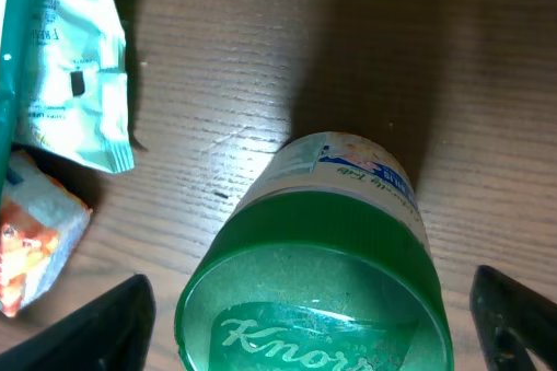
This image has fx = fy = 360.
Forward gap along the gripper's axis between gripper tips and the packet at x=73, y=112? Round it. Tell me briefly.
0.07 m more.
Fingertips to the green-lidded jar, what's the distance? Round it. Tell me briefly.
Roughly 0.02 m.
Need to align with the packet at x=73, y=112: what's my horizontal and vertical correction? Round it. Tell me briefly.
Just 0.09 m left and 0.03 m up.
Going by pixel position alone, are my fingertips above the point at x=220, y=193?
No.
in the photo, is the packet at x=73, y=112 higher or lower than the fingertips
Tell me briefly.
In the photo, the packet at x=73, y=112 appears higher than the fingertips.
